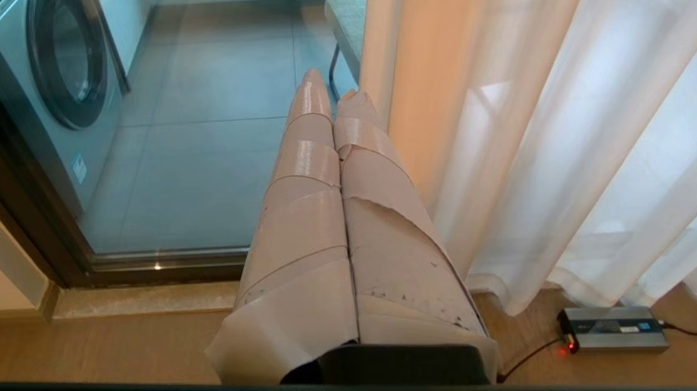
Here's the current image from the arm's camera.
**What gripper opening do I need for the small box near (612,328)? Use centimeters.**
Best guess: 10.3 cm.

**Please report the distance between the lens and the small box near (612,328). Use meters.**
I'd say 1.167 m.

